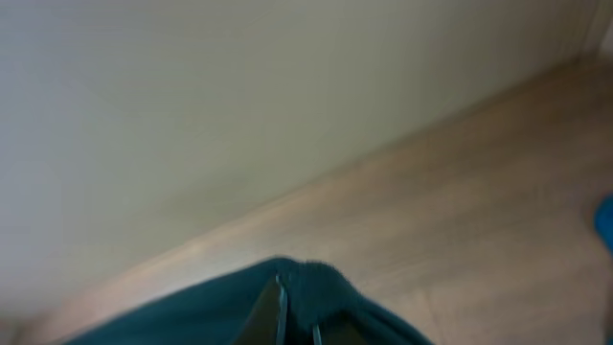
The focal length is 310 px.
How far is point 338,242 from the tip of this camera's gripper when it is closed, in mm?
533

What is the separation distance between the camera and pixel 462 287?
478 millimetres

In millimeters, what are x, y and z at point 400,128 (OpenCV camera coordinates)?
(192, -84, 612)

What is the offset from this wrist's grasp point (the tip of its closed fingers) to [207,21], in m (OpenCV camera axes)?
(-0.120, -0.222, 0.290)

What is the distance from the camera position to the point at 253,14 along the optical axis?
391 mm

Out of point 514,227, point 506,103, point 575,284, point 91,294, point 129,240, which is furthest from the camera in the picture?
point 91,294

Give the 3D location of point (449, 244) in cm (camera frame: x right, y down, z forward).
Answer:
(24.6, 12.4, 52.1)

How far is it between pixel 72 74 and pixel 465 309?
0.637m

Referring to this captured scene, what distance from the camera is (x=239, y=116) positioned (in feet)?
1.656

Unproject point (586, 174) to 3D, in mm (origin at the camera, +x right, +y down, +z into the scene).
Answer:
(452, 5, 491)

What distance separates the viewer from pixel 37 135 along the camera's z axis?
450mm

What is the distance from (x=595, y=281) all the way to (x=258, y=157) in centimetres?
53.7

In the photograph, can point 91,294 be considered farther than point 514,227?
Yes

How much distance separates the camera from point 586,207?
1.531 feet

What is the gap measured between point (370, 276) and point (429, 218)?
15.1 centimetres

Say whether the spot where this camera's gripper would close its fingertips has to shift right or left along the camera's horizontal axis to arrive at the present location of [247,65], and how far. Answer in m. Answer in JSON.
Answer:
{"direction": "left", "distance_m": 0.079}

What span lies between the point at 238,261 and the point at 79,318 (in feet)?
1.664

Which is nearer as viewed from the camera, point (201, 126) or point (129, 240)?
point (201, 126)

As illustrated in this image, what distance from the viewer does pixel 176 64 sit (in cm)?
41.7

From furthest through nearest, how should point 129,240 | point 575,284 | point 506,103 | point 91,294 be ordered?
point 91,294
point 129,240
point 506,103
point 575,284

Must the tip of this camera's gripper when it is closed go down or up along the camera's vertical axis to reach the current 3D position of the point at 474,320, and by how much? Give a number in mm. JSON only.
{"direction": "down", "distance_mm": 182}

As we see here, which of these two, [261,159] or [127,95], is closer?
[127,95]

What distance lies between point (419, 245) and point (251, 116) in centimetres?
36.3

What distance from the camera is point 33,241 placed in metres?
0.625

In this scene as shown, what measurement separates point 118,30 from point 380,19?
339mm

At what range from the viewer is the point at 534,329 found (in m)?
0.414

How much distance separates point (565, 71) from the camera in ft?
1.944
